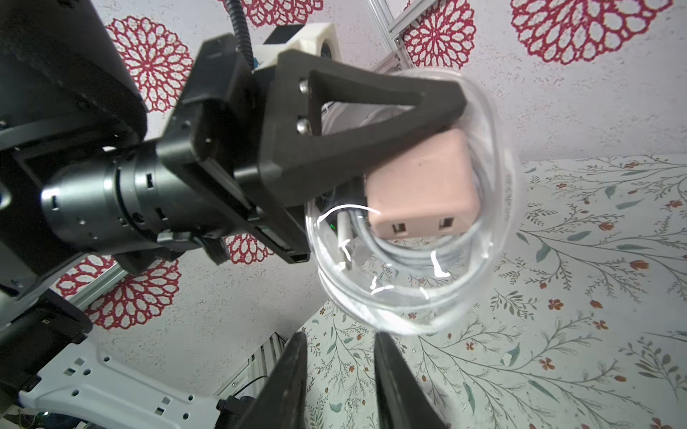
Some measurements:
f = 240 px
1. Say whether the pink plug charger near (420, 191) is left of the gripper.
No
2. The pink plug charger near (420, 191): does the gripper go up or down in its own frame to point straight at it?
Up
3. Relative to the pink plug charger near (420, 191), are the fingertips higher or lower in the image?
Lower
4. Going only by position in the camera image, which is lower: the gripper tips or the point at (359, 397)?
The point at (359, 397)
